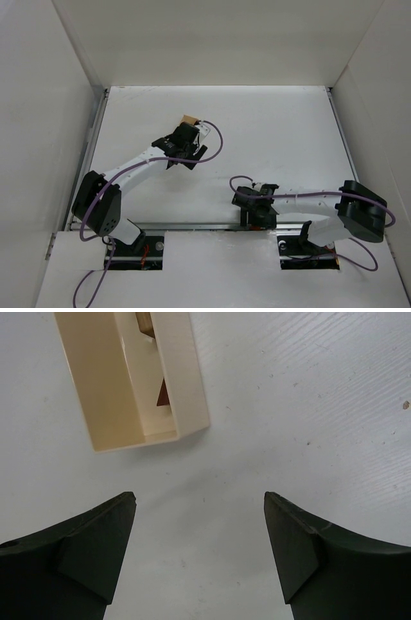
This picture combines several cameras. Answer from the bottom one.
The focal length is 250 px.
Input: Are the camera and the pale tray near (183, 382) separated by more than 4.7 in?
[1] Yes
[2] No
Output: 1
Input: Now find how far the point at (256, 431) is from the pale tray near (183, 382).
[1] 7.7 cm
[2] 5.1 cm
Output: 1
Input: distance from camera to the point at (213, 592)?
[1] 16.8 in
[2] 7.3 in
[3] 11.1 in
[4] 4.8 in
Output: 3
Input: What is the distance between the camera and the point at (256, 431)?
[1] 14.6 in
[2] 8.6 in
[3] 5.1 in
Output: 2
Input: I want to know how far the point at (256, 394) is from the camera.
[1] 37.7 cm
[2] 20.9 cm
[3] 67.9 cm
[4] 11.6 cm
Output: 2
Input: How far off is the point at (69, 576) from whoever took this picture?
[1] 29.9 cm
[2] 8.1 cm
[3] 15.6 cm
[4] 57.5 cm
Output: 2
